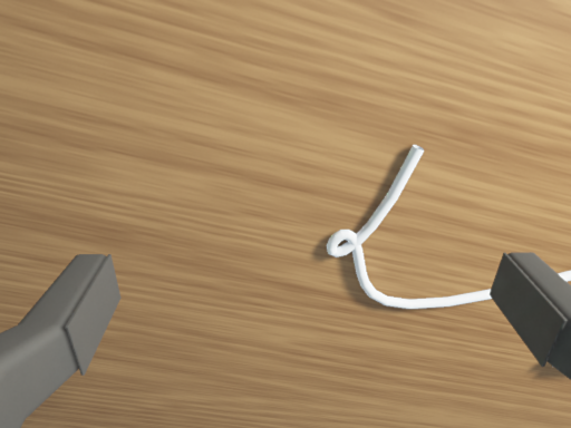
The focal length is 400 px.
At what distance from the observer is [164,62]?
0.18 m

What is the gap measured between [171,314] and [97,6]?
0.578 feet

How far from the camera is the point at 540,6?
0.562 feet

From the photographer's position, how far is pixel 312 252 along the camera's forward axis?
0.771ft

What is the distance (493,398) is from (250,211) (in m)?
0.26

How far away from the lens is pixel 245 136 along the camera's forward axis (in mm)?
196

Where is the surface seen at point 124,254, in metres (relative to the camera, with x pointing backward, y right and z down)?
(-0.230, -0.093, 0.023)

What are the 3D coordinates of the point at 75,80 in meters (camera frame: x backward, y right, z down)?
(-0.180, -0.094, -0.060)

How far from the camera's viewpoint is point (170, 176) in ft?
0.68

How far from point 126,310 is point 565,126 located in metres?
0.27

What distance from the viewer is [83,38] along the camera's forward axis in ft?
0.56

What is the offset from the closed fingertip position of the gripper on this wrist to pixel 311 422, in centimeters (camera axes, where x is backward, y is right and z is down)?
(-21.2, 1.4, 15.2)

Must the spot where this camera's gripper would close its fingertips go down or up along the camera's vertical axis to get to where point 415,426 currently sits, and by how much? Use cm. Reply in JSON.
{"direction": "down", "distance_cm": 15.9}

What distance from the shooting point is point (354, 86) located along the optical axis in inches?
7.32

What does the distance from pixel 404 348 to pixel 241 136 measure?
19.0 centimetres

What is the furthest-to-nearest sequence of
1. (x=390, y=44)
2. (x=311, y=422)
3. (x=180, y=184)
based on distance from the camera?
(x=311, y=422), (x=180, y=184), (x=390, y=44)

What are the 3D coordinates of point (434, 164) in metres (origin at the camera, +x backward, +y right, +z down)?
(-0.208, 0.078, -0.026)

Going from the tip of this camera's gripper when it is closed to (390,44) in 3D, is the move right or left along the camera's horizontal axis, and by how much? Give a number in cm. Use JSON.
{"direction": "right", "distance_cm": 4.0}

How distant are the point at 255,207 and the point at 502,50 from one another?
13.9 centimetres

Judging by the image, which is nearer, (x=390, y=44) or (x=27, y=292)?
(x=390, y=44)

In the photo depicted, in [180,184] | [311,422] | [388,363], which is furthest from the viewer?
[311,422]

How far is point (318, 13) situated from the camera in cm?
17.0

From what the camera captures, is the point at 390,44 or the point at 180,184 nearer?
the point at 390,44

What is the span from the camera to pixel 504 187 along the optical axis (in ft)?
0.71

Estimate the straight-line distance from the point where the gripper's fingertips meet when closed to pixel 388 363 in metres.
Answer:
0.21

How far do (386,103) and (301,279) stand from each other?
11.4 centimetres
